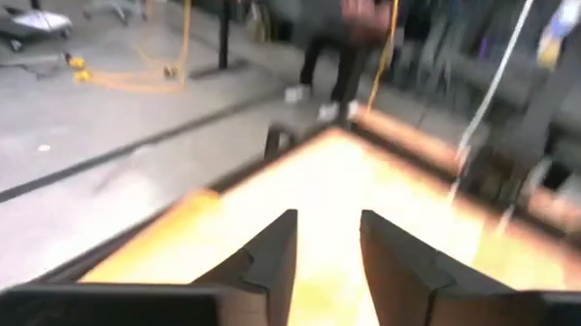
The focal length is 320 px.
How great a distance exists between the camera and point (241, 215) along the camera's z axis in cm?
50.2

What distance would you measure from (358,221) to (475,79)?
0.727 metres

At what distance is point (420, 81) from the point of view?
331.6cm

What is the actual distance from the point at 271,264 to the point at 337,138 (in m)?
0.709

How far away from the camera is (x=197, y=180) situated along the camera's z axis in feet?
6.033

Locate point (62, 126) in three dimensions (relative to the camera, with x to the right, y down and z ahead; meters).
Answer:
(-1.439, -0.229, 2.009)

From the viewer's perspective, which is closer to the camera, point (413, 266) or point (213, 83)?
point (413, 266)

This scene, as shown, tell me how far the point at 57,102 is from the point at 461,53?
98.07 inches

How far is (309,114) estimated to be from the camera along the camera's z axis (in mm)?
2778

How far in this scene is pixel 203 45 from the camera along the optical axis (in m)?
3.640

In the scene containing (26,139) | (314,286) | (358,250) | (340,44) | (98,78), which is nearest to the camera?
(314,286)

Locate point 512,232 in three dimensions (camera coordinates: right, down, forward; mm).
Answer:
(432, 135, 593)

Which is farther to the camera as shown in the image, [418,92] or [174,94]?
[418,92]

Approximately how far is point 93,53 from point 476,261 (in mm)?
3431

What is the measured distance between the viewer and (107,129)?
2.072 meters

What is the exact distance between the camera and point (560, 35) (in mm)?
1051

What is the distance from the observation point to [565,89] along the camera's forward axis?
0.560m

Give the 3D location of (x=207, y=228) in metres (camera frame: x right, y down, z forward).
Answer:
(-0.123, 0.098, 0.470)

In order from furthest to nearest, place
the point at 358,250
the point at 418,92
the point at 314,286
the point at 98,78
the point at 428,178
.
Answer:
1. the point at 418,92
2. the point at 98,78
3. the point at 428,178
4. the point at 358,250
5. the point at 314,286

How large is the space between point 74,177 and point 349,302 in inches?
70.00

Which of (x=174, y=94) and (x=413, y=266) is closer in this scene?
(x=413, y=266)

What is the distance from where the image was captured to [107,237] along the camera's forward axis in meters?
1.435

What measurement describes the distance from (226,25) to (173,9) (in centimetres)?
216.1
